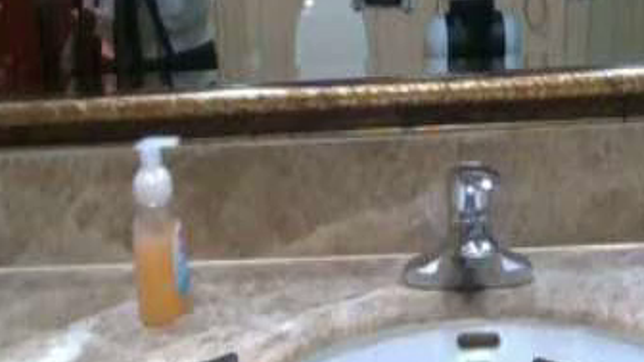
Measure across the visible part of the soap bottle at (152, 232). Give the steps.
Physical span ≈ 5.0 cm
Edges: (132, 234), (180, 230)
Span in the image = sqrt((180 - 132)^2 + (234 - 230)^2) = 48 px
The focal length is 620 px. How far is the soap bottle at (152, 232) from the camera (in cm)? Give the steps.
Depth = focal length * physical span / span in the image = 620 * 5.0 / 48 = 64.6 cm
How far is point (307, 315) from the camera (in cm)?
67.6
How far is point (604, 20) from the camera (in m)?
2.780
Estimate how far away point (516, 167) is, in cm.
74.7
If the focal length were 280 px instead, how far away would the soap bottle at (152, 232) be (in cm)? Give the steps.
Depth = focal length * physical span / span in the image = 280 * 5.0 / 48 = 29.2 cm
